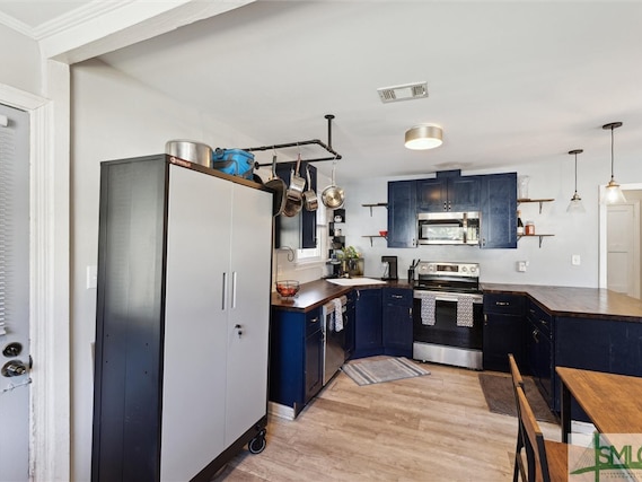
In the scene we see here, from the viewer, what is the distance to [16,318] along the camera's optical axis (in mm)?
1503

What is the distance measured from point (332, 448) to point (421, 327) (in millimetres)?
2004

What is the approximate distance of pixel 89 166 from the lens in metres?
1.76

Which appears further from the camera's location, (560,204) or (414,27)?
(560,204)

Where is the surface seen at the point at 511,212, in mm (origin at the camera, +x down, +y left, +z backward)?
(-336, -2266, -3861)

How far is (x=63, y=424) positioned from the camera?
161 centimetres

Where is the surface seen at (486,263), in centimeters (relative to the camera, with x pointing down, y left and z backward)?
(29, -214, -420)

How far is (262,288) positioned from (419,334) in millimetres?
2388

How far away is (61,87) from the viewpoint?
1590 mm

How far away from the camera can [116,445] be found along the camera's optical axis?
1.67 meters

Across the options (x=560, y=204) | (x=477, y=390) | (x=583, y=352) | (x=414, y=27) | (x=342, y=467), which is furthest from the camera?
(x=560, y=204)

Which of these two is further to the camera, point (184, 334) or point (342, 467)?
point (342, 467)

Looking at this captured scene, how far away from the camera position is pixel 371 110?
238 cm

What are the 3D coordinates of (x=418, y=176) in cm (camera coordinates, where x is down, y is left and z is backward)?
(-90, -136, -455)

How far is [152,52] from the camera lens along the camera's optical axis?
5.64 ft

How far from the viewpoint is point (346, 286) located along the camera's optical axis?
12.7ft

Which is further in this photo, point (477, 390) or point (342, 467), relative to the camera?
point (477, 390)

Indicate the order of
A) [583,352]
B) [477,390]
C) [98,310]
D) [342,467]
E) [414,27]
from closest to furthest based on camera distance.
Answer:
[414,27], [98,310], [342,467], [583,352], [477,390]

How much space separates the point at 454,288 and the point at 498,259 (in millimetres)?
845

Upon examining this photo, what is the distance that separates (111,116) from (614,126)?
361 cm

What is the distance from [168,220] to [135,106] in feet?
3.12

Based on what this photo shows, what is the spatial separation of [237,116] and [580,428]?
3.62 meters

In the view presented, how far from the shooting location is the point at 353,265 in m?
4.71
